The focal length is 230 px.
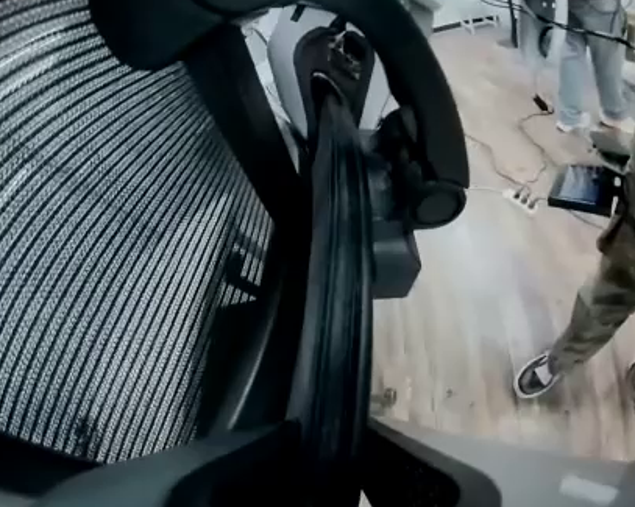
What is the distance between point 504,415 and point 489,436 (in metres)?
0.095

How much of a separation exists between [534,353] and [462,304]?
1.156 ft

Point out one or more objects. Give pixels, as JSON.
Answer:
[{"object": "mesh panel", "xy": [33, 222]}]

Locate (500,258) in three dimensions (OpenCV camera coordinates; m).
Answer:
(0.815, -0.015, 0.907)

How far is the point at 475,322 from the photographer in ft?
2.703

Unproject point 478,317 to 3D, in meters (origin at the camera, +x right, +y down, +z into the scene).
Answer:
(0.665, 0.237, 0.827)

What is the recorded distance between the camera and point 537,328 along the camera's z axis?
2.222ft

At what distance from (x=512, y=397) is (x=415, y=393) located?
1.244 ft

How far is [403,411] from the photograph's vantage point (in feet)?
2.515

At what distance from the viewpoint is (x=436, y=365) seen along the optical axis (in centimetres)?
80.8

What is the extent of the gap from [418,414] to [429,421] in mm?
53

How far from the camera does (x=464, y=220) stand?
1.097 meters

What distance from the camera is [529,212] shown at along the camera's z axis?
0.936 metres

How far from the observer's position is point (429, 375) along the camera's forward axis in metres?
0.798

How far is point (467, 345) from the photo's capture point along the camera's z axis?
789 millimetres
